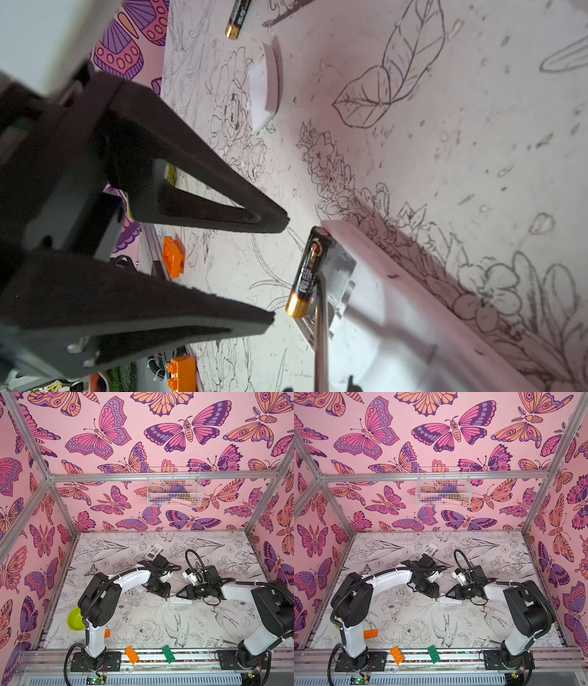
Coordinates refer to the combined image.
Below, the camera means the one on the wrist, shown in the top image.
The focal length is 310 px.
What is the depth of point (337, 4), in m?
0.163
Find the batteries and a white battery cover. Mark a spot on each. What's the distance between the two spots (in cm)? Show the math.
Batteries: at (309, 273), depth ≈ 14.3 cm
White battery cover: at (265, 85), depth ≈ 21.3 cm
Offset across the image ≈ 11.6 cm
Depth offset = 21.3 − 14.3 = 7.0 cm
Distance = √(offset across the image² + depth offset²) = √(11.6² + 7.0²) = 13.5 cm
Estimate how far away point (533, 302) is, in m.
0.090
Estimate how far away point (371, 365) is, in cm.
11.8
